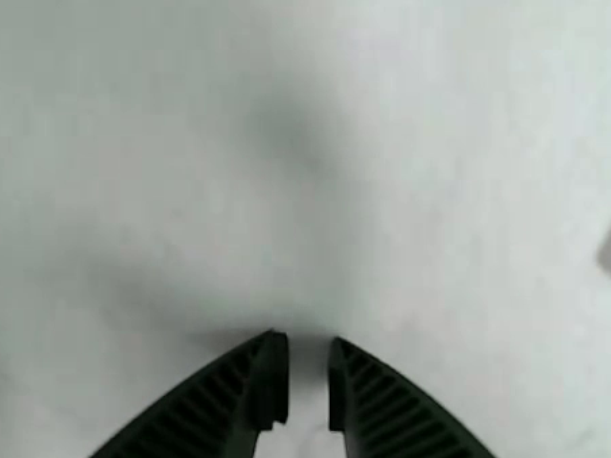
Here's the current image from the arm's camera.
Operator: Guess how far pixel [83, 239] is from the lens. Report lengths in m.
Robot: About 0.14m from the camera.
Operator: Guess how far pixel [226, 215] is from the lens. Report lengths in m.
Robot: About 0.14m from the camera.
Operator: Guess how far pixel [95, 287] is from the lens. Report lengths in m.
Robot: About 0.14m from the camera.
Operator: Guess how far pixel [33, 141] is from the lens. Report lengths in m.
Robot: About 0.13m from the camera.
